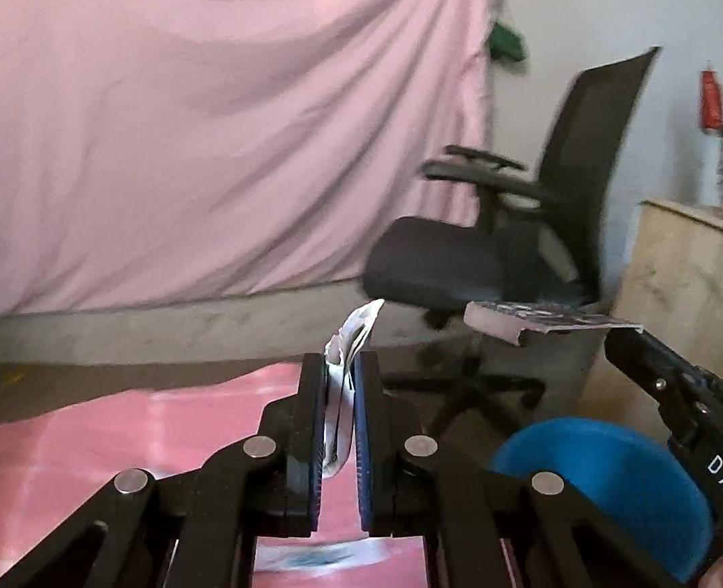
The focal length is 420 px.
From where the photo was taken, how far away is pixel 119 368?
1095 mm

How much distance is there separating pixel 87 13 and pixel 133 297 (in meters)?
0.768

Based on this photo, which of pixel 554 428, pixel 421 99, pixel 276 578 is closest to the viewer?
pixel 276 578

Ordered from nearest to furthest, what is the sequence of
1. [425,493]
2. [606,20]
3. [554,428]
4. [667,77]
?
[425,493] → [554,428] → [606,20] → [667,77]

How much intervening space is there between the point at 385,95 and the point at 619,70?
621mm

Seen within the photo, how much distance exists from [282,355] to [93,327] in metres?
0.596

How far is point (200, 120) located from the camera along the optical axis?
2.952ft

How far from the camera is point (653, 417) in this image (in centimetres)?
63.2

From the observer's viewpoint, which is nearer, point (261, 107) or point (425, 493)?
point (425, 493)

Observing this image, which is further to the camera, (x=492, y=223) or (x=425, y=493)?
(x=492, y=223)

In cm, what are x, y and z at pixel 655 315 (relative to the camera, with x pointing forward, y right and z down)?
(63.3, 55.1, 5.3)

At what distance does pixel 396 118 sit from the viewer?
3.488 feet

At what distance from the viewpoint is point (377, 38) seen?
0.966 metres

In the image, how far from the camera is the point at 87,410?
0.305m

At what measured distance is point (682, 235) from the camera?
0.566 meters

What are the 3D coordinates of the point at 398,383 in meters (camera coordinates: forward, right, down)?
(1.074, 0.097, 0.235)

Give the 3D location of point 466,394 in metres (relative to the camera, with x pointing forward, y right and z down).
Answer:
(0.924, 0.244, 0.235)

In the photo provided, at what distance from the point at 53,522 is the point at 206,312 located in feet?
3.254

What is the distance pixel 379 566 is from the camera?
0.710 ft

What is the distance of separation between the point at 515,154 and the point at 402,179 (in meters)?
0.457

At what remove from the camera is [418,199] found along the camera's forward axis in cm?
117.6

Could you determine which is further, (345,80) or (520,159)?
(520,159)

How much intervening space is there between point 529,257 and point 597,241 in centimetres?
15.1
